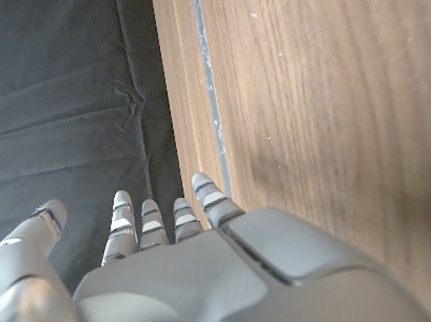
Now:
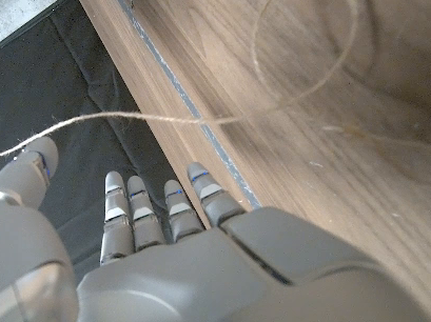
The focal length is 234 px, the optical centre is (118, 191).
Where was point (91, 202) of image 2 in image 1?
[74, 69]
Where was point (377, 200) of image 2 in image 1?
[276, 43]
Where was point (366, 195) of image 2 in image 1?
[271, 40]
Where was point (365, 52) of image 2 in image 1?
out of view
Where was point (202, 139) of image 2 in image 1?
[190, 10]
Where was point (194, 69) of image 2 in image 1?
out of view
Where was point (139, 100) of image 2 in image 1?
out of view
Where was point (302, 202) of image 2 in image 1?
[237, 64]
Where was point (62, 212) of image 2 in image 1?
[43, 70]
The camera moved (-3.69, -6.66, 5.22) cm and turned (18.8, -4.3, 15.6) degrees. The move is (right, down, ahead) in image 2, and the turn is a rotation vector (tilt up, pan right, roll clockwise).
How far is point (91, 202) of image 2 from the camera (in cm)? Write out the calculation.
Match in image 1: (74, 69)
Lens distortion: small, but non-square pixels can throw off triangulation
Depth ≈ 55.5 cm
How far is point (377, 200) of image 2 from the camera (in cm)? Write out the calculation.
Match in image 1: (276, 43)
Lens distortion: small, but non-square pixels can throw off triangulation
Depth ≈ 11.9 cm
